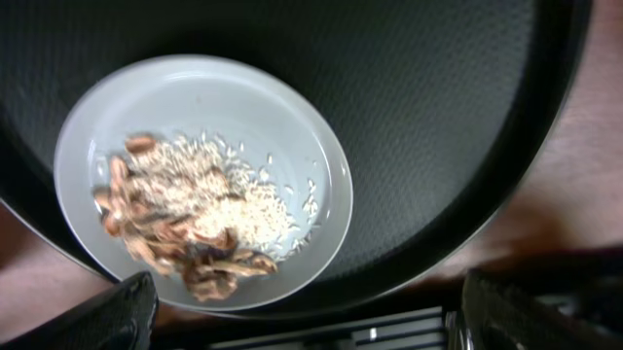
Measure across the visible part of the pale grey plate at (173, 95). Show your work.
True size ≈ 18.9 cm
Edges: (70, 113), (337, 249)
Apparent size = √((337 - 70)² + (249 - 113)²) = 300 px
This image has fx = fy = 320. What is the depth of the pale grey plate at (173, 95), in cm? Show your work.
Distance from the camera = focal length × true size / apparent size = 320 × 18.9 / 300 = 20.2 cm
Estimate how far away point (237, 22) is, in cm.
17.9
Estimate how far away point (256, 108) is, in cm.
19.8
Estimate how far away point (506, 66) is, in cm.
19.8
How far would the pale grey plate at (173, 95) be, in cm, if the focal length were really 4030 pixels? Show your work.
Distance from the camera = focal length × true size / apparent size = 4030 × 18.9 / 300 = 253.9 cm
